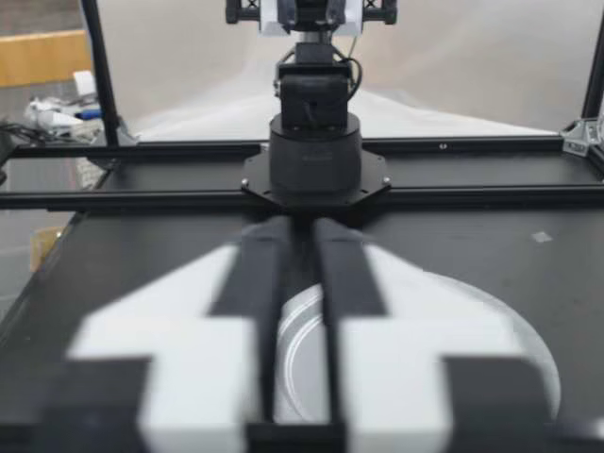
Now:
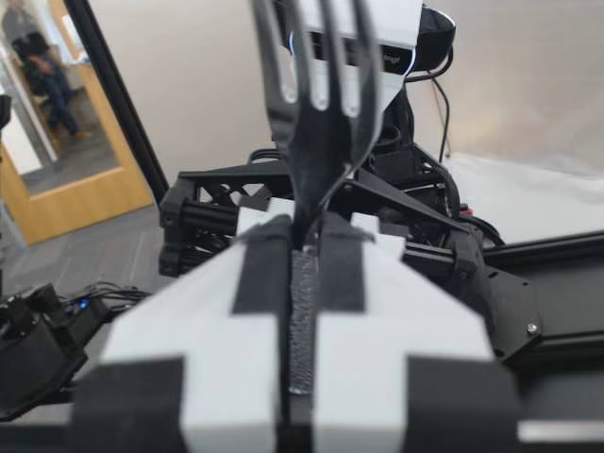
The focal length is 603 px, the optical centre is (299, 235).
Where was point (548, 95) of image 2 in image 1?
[401, 41]
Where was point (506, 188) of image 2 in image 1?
[359, 106]
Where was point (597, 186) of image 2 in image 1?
[423, 114]
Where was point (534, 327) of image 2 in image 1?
[387, 179]
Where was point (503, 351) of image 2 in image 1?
[367, 190]
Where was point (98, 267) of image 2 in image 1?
out of view
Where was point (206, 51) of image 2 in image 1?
out of view
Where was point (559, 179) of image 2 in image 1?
[397, 106]
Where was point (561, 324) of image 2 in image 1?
[400, 184]
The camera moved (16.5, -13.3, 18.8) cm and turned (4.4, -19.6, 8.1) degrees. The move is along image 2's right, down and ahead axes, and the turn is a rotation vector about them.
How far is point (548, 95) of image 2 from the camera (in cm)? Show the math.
In image 1: (401, 41)
Lens distortion: small
Corrected for the turn = (401, 41) rotated by (-4.4, 19.6, -8.1) degrees = (600, 43)
Parallax in x = 600 - 548 = 52 px
Pixels from centre = 600 - 299 = 301 px
Depth = (focal length * move right - pixels from centre * move ahead) / parallax = (603 * 16.5 - 301 * 18.8) / 52 = (9949.5 - 5658.8) / 52 = 4290.7 / 52 = 82.5 cm
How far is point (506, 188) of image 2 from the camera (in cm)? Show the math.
In image 1: (359, 106)
Lens distortion: small
Corrected for the turn = (359, 106) rotated by (-4.4, 19.6, -8.1) degrees = (562, 121)
Parallax in y = 121 - 188 = -67 px
Pixels from centre = 121 - 235 = -114 px
Depth = (focal length * move down - pixels from centre * move ahead) / parallax = (603 * (-13.3) - (-114) * 18.8) / (-67) = (-8019.9 - (-2143.2)) / (-67) = -5876.7 / (-67) = 87.7 cm
